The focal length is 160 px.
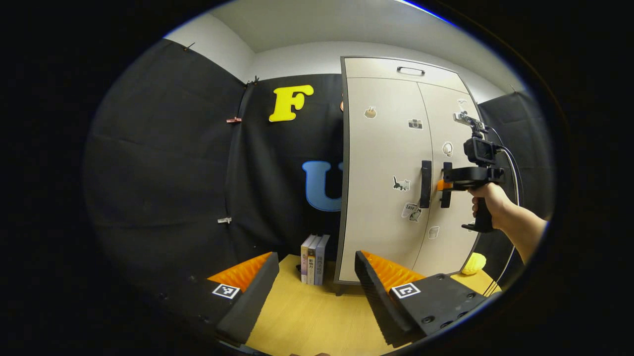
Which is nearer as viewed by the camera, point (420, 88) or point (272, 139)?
point (420, 88)

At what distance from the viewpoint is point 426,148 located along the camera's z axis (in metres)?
0.379

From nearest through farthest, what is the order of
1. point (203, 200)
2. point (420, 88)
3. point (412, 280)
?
1. point (412, 280)
2. point (420, 88)
3. point (203, 200)

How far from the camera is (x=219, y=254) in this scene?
30.53 inches

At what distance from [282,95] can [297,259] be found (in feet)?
4.023

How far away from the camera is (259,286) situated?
8.6 cm

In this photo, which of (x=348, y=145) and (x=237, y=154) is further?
(x=237, y=154)

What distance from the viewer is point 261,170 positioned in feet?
3.056

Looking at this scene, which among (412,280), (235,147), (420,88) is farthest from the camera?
(235,147)

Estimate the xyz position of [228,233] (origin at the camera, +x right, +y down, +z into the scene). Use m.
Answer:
(-0.574, 0.398, 0.880)

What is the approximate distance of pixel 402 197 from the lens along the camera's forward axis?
40.8 cm

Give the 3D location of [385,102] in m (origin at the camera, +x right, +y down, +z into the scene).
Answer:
(0.223, -0.282, 0.412)

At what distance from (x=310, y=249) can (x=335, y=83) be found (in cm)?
109.3

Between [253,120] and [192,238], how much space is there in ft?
3.001

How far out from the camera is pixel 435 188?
0.373 metres

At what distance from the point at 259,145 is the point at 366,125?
27.99 inches

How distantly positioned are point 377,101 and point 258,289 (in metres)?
0.558

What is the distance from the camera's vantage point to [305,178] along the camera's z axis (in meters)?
0.925

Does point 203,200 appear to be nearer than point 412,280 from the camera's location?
No

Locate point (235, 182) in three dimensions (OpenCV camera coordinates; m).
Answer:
(-0.506, 0.019, 0.919)

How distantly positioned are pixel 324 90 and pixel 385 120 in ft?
2.217

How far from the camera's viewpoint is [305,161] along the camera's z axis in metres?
0.920

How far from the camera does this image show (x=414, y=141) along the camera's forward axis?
0.391 meters
